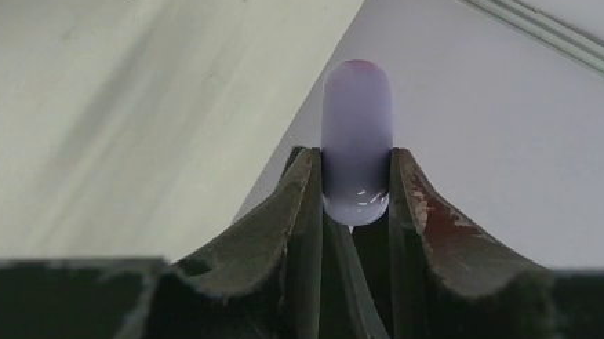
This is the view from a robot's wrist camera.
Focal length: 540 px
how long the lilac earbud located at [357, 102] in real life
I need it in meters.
0.045 meters.
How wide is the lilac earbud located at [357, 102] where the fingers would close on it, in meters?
0.018 meters.
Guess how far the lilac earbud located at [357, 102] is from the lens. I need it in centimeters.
14.4 centimeters.
